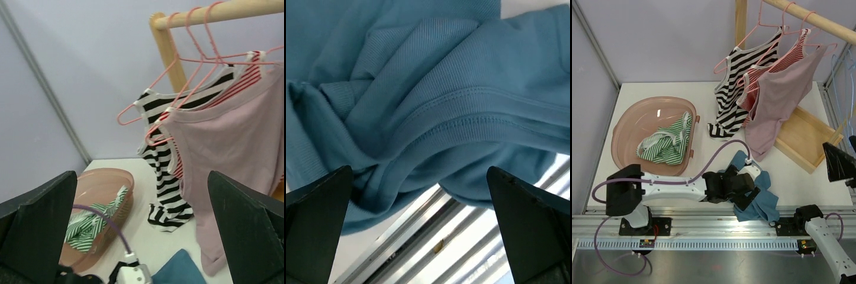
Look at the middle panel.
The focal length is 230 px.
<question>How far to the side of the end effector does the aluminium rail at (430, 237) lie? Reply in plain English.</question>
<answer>Taken left-right from the claw, the aluminium rail at (430, 237) is located 0.3 inches to the right.</answer>
